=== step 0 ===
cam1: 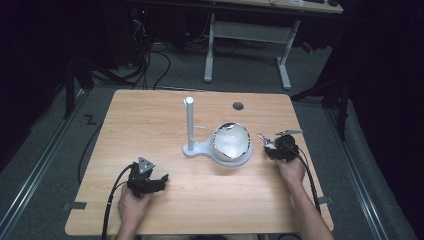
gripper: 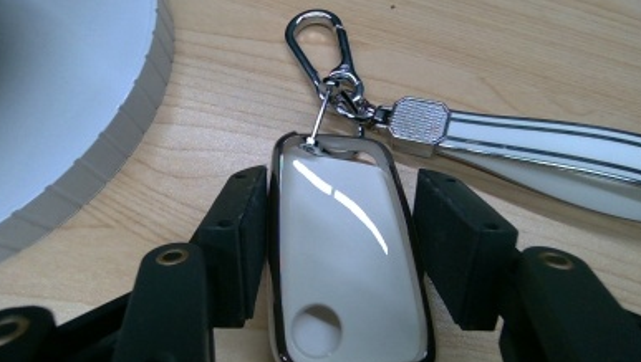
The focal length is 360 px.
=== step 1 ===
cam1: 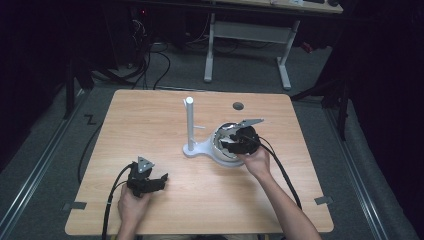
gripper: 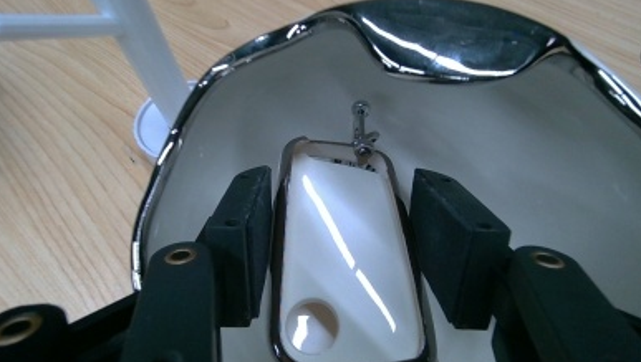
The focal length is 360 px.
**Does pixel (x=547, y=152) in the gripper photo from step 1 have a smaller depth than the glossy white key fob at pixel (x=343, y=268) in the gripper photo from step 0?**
no

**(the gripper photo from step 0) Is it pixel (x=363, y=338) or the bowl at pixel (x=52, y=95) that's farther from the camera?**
bowl at pixel (x=52, y=95)

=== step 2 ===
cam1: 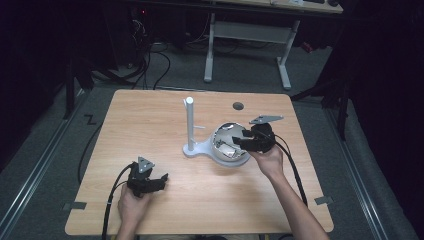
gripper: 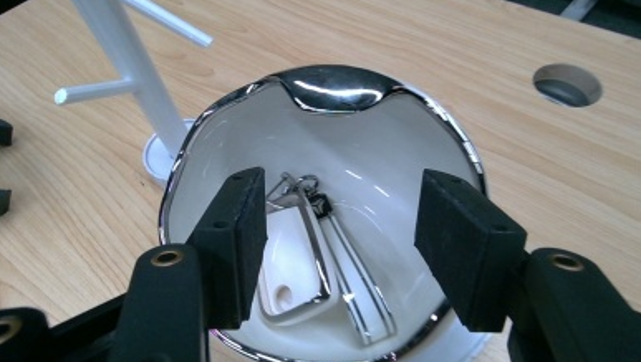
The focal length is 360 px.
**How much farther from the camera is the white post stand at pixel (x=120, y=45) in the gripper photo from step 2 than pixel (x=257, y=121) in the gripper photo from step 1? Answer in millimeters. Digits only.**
80

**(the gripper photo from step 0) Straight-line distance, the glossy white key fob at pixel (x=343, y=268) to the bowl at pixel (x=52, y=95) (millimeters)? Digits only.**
103

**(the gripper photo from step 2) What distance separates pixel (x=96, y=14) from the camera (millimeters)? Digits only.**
167

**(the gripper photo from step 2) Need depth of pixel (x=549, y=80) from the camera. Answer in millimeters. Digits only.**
306

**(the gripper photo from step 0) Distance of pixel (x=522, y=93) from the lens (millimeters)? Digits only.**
131

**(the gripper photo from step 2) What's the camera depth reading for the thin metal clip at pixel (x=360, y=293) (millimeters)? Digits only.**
165

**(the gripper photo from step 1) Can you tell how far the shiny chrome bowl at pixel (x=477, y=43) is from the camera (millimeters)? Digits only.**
77

